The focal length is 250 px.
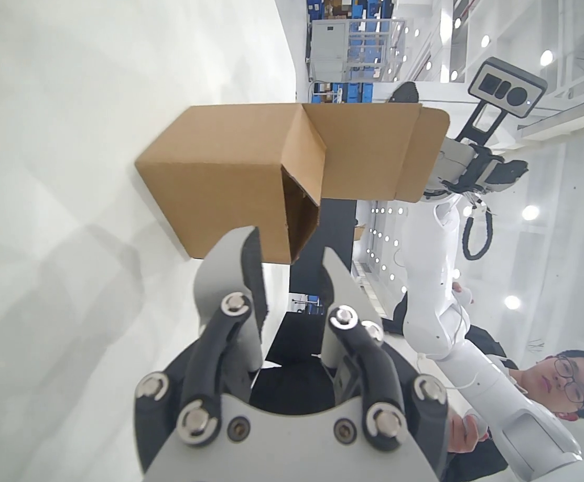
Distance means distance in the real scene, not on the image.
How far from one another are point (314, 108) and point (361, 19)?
6809mm

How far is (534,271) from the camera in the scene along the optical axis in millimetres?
4078

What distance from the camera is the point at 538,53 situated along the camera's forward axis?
11.440 feet

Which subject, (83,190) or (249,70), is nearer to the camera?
(83,190)

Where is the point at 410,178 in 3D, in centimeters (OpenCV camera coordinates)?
(9.1, -4.8, 19.4)

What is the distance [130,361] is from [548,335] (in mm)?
5644

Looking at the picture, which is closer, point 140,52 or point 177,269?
point 140,52

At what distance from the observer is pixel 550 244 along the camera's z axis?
3.98 meters

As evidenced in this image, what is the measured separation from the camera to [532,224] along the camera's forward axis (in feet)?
13.63

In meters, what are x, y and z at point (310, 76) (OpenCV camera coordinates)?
(0.399, -3.635, 5.649)

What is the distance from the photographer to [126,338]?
128mm

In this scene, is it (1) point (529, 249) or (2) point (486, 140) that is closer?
(2) point (486, 140)

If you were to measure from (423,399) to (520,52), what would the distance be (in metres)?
6.04

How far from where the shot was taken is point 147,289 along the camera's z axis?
145 millimetres

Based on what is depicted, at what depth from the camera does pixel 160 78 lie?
0.500 feet

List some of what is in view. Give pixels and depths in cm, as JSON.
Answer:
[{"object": "carton", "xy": [226, 183], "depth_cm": 13.5}]

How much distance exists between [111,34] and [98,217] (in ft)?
0.29

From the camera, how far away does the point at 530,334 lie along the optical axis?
392.7 centimetres
